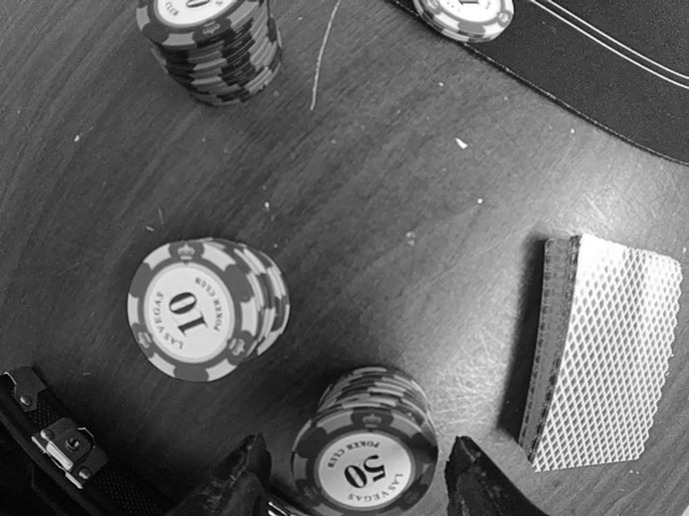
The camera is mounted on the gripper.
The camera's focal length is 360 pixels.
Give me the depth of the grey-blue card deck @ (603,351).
10.8 centimetres.
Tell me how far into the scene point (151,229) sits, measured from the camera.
11.7 centimetres.
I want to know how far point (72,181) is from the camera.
11.4 centimetres.
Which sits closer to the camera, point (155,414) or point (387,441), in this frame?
Point (387,441).
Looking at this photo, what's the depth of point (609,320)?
10.7 centimetres.
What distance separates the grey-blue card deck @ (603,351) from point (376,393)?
8.4 centimetres.
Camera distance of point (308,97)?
11.7 centimetres.
